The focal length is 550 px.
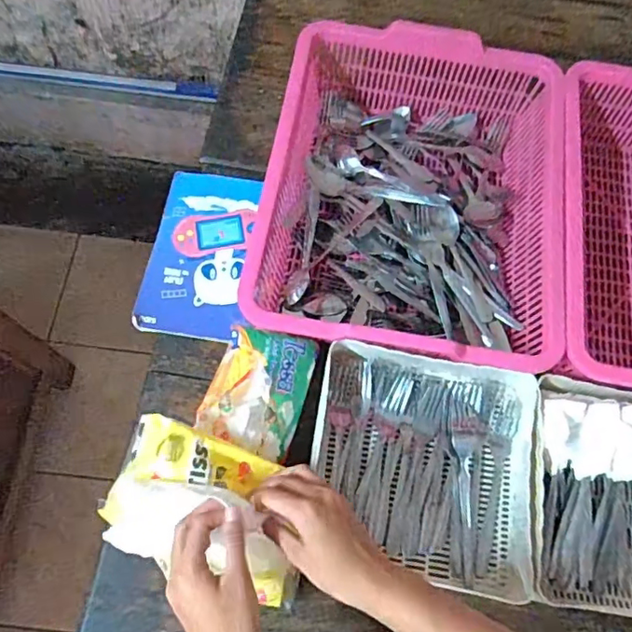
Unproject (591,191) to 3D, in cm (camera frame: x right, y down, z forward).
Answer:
(33.6, -15.2, 66.9)

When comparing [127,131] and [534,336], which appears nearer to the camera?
[534,336]

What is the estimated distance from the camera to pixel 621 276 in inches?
25.49

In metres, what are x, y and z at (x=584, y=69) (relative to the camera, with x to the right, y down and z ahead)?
(0.310, -0.284, 0.633)

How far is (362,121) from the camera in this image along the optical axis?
70.4 centimetres

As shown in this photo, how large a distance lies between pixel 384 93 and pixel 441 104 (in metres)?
0.073

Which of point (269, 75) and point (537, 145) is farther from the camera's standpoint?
point (269, 75)

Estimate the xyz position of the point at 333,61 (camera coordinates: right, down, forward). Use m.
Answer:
(0.021, -0.311, 0.671)

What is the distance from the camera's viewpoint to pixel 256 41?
0.749 m

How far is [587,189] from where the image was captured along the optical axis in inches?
26.25

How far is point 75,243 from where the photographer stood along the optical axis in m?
1.359

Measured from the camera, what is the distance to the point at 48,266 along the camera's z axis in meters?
1.343

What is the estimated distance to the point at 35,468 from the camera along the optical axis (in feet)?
3.698

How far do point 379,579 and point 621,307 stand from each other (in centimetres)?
43.7

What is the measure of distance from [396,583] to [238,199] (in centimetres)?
45.4

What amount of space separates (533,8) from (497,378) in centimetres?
58.1

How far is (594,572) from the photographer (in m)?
0.526

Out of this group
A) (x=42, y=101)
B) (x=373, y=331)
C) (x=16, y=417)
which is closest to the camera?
(x=373, y=331)

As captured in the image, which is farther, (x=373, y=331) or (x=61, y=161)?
(x=61, y=161)

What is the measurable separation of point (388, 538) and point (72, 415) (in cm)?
97.3

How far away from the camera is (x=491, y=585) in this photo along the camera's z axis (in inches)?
20.47

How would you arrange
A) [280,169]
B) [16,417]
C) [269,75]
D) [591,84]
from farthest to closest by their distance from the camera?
[16,417]
[269,75]
[591,84]
[280,169]

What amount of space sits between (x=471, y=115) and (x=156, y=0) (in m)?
0.823
